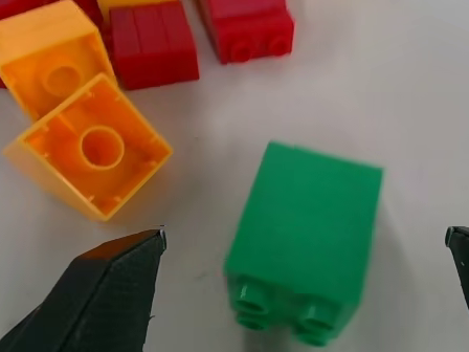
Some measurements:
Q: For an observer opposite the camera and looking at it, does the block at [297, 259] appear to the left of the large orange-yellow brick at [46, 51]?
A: Yes
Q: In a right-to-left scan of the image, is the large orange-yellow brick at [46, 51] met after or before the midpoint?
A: After
